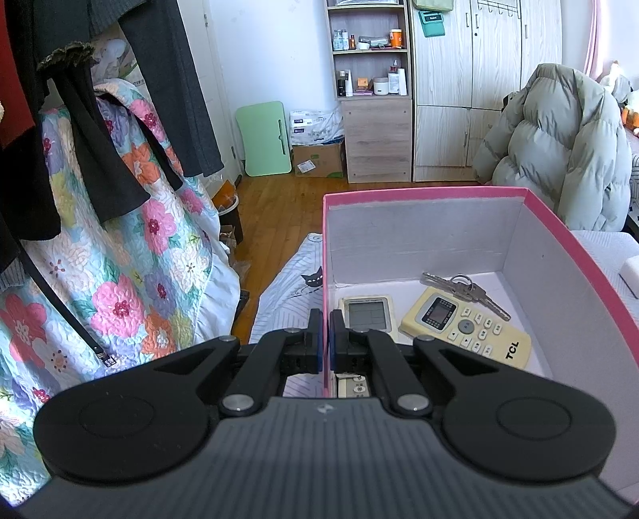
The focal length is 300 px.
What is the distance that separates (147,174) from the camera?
78.1 cm

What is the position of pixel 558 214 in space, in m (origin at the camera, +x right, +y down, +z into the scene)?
(0.715, -0.098, 0.696)

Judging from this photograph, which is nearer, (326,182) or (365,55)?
(365,55)

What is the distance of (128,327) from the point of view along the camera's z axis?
0.59m

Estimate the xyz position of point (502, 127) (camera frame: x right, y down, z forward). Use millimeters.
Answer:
(773, -512, 1045)

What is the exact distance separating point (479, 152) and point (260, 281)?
1.22 metres

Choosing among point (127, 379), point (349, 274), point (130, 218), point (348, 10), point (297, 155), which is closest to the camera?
point (127, 379)

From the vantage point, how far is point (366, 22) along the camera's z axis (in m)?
1.56

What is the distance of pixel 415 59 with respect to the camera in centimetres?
148.1

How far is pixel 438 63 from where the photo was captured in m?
1.47

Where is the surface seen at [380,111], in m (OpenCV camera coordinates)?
(0.362, -0.856, 1.734)

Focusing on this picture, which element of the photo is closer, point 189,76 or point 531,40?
point 189,76

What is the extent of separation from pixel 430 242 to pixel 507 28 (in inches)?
77.75

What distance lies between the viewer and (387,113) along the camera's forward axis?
5.687ft

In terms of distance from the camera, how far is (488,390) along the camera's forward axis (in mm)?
57

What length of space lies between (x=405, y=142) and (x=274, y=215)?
3.218 ft

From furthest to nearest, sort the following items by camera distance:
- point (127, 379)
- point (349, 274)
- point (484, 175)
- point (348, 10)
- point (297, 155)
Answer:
1. point (297, 155)
2. point (348, 10)
3. point (484, 175)
4. point (349, 274)
5. point (127, 379)

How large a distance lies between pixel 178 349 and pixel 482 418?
35.55 inches

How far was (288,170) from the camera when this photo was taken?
230.3cm

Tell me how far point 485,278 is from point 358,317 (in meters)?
0.16

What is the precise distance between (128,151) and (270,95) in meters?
1.58

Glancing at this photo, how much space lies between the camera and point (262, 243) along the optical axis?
164.7 centimetres

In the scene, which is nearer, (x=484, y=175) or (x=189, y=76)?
(x=189, y=76)
